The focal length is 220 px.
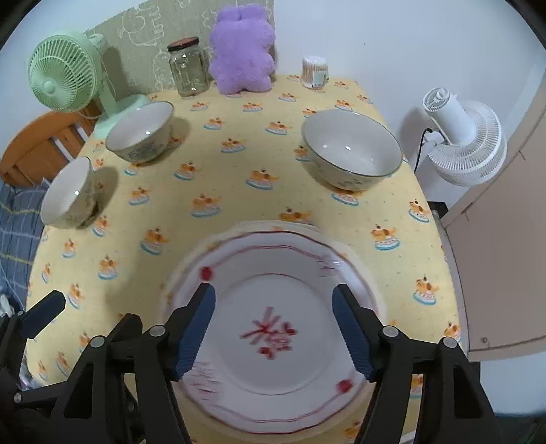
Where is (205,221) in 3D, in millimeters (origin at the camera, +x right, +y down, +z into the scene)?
(-84, -1, 262)

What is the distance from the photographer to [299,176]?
29.3cm

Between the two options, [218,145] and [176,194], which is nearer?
[176,194]

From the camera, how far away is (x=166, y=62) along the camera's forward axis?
0.40 metres

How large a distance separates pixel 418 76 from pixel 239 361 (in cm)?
77.0

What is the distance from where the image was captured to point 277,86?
0.43 metres

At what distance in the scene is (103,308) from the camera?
203 mm

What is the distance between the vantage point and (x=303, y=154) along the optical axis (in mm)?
315

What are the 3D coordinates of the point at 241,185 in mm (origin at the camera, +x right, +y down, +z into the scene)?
(-42, -49, 288)

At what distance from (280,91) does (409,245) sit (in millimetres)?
391

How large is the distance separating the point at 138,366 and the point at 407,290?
0.26 meters

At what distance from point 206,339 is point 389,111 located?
2.433ft

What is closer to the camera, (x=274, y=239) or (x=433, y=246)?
(x=274, y=239)

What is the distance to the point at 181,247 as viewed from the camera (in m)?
0.24

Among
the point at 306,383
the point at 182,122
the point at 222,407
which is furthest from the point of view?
the point at 182,122

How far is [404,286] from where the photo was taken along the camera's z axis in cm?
21.6

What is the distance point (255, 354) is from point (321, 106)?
42.7cm

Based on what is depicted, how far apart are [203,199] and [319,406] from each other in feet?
0.87

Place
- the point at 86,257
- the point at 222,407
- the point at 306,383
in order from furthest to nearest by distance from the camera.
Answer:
the point at 86,257 → the point at 306,383 → the point at 222,407

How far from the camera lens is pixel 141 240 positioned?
0.25m

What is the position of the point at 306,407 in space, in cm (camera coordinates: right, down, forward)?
(2.7, 14.9, 12.7)

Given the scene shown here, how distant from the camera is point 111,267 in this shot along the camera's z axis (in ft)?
0.76

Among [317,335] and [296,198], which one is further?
[296,198]
